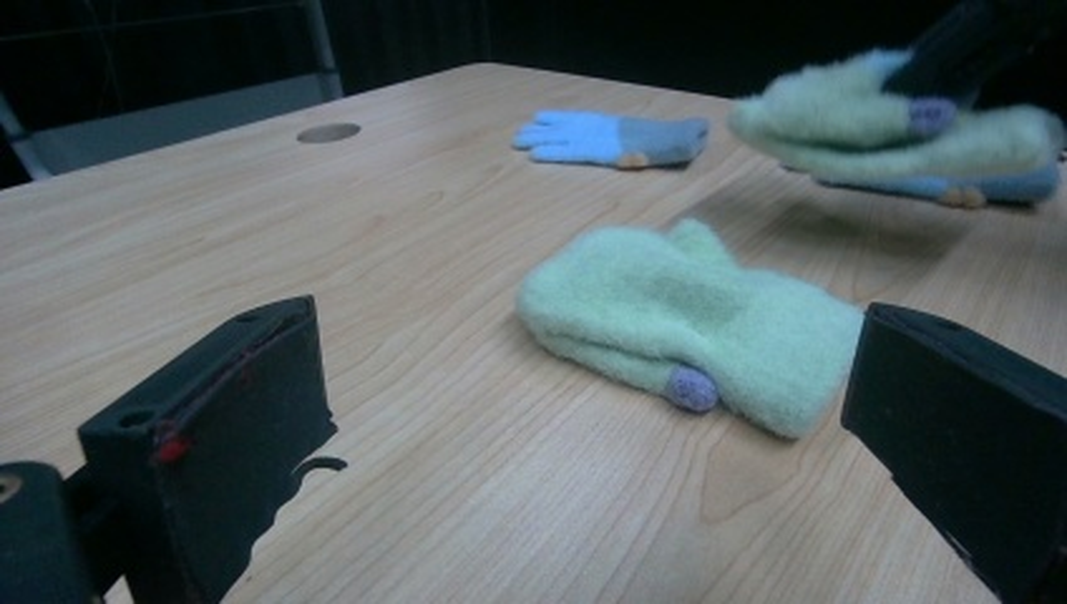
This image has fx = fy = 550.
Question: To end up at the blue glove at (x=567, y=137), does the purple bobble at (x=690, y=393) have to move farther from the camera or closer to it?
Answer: farther

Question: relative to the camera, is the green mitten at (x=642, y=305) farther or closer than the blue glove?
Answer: closer

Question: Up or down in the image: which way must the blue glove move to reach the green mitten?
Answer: down

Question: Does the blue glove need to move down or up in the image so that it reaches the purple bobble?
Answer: down

